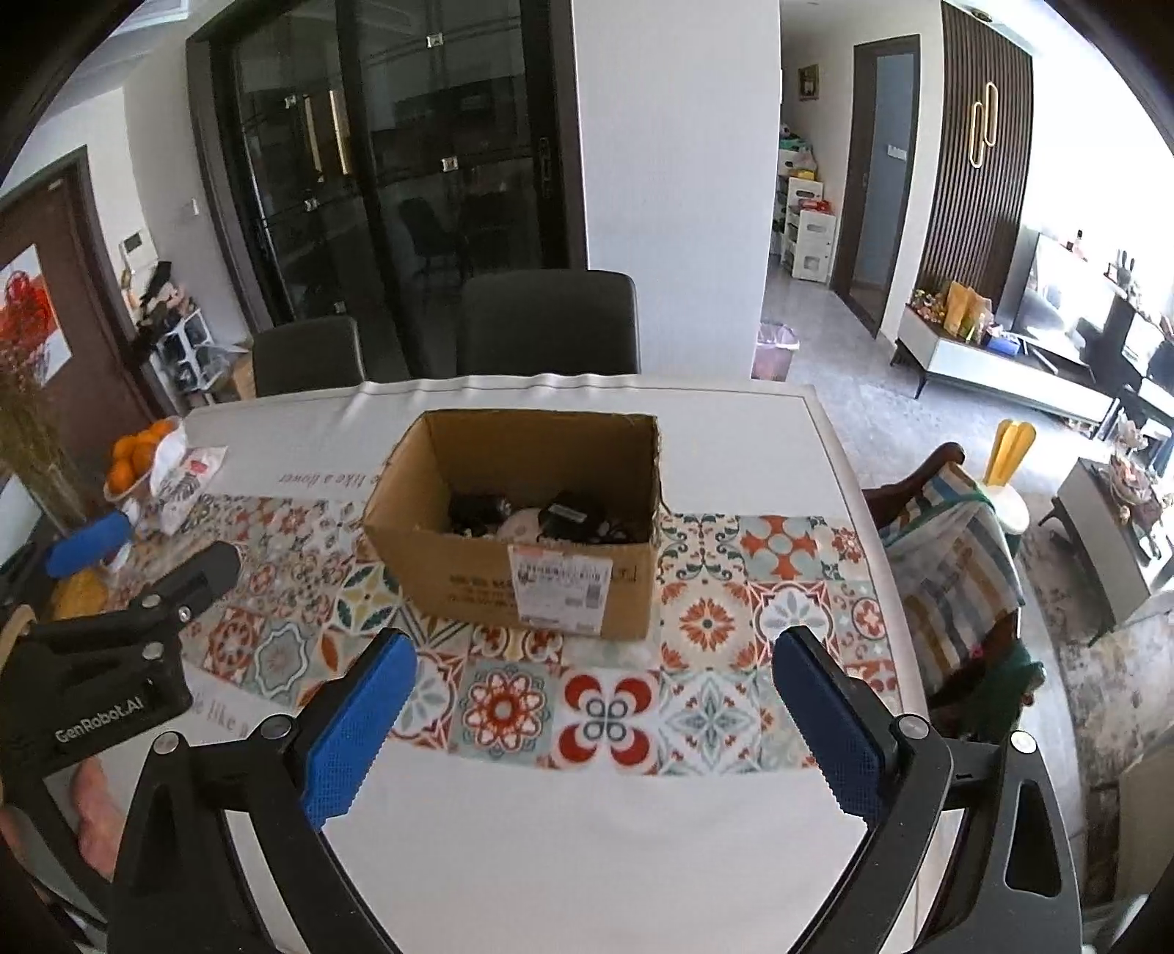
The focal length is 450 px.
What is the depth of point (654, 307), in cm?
143.6
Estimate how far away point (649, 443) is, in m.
0.41
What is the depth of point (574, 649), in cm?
41.0
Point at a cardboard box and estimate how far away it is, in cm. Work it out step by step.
Pixel: (523, 455)
Opposite edges: (505, 627), (517, 409)
Size in pixels = √((517 - 505)² + (627 - 409)²) = 218 px
Actual size ≈ 20.3 cm
Depth = focal length × actual size / size in pixels = 450 × 20.3 / 218 = 41.9 cm
